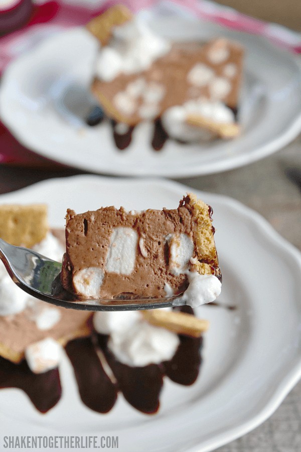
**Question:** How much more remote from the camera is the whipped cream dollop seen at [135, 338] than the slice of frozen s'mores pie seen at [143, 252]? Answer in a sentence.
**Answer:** Relative to the camera, the whipped cream dollop seen at [135, 338] is deeper than the slice of frozen s'mores pie seen at [143, 252] by 4cm.

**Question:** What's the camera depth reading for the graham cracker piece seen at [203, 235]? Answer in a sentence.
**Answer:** The camera is separated from the graham cracker piece seen at [203, 235] by 23cm.

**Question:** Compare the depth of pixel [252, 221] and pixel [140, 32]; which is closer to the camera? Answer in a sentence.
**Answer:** For pixel [252, 221] versus pixel [140, 32], closer to the camera is pixel [252, 221].

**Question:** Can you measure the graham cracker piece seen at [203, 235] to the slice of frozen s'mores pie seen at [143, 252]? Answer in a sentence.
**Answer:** The slice of frozen s'mores pie seen at [143, 252] lies at a distance from the graham cracker piece seen at [203, 235] of about 2cm.

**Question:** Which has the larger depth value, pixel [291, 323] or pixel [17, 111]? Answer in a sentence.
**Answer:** Looking at pixel [291, 323] and pixel [17, 111], the one further back is pixel [17, 111].

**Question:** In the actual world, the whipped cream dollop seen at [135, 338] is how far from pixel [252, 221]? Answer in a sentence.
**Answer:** Measured in 3D, the distance from the whipped cream dollop seen at [135, 338] to pixel [252, 221] is 7cm.

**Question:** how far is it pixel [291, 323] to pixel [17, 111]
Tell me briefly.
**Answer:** The real-world distance between pixel [291, 323] and pixel [17, 111] is approximately 17cm.

